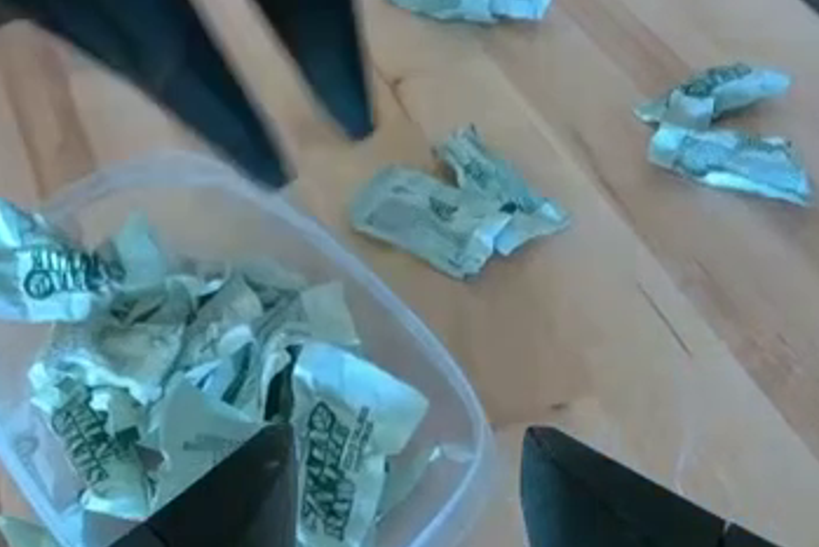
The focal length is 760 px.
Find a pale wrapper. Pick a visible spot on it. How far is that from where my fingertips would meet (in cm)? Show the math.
Where the fingertips would meet: pixel (412, 459), depth ≈ 11.0 cm
Pale wrapper: pixel (740, 163), depth ≈ 26.5 cm
Forward = object depth - fingertip depth = 26.5 - 11.0 = 15.5 cm
Right of the fingertips ≈ 12.9 cm
Down from the fingertips ≈ -7.6 cm
Total distance = √(forward² + right² + down²) = √(15.5² + 12.9² + (-7.6)²) = 21.6 cm
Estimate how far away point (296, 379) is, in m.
0.181
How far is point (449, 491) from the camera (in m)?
0.215
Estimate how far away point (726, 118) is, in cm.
28.9
